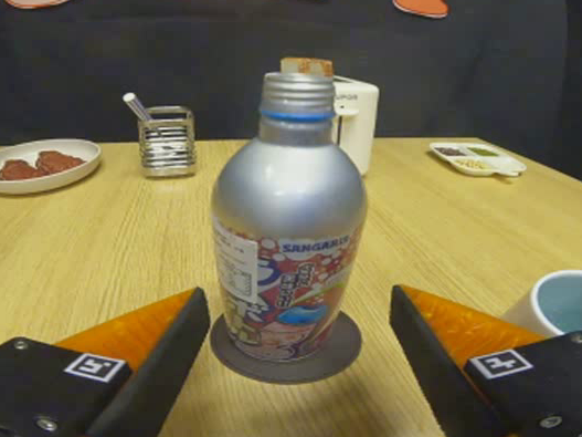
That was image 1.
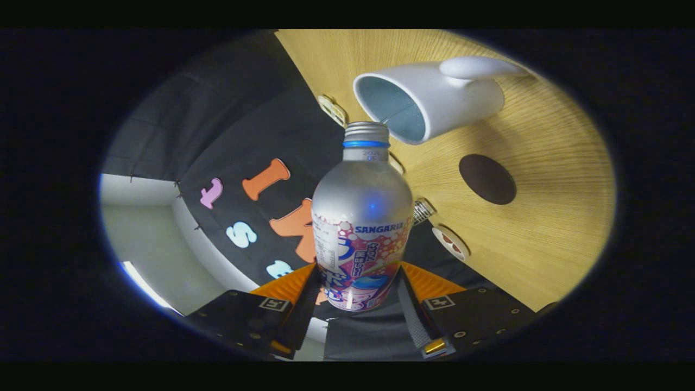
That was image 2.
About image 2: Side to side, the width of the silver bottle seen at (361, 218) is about 5.9 cm.
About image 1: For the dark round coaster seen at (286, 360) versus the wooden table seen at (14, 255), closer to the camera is the dark round coaster.
